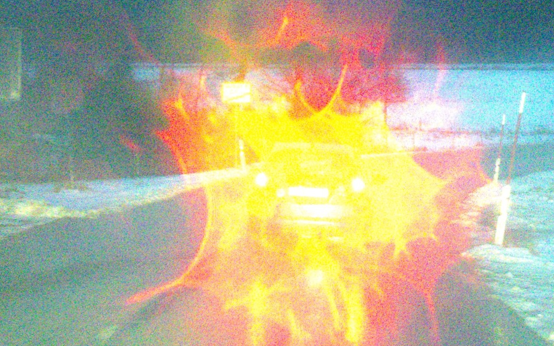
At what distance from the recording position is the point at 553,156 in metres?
23.9

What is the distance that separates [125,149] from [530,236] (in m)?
38.8

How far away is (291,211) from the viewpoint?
2065 centimetres

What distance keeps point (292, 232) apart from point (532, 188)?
4912 millimetres

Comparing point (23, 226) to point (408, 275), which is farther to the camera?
point (23, 226)

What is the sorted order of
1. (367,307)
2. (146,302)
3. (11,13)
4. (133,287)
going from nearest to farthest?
(146,302) < (133,287) < (367,307) < (11,13)

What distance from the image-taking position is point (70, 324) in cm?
1266

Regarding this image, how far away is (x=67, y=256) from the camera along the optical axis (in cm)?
1925

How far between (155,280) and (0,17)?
39.5 ft

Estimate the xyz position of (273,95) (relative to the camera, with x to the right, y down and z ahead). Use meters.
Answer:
(-0.10, -2.36, 49.00)

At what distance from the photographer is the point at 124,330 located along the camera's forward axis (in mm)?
12375

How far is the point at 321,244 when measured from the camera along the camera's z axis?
2064 cm

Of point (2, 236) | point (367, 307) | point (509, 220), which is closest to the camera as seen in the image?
point (367, 307)

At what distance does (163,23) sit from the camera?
4867cm

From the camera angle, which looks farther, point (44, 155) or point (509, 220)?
point (44, 155)

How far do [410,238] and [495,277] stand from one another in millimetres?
1261

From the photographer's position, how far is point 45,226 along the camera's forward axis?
81.2 ft

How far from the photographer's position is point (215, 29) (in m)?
48.9

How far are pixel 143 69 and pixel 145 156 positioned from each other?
1305 centimetres

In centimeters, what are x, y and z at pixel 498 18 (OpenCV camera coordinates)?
(330, -228, 2385)

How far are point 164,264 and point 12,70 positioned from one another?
995 cm

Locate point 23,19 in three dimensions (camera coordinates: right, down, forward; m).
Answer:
(-4.40, -2.64, 27.62)
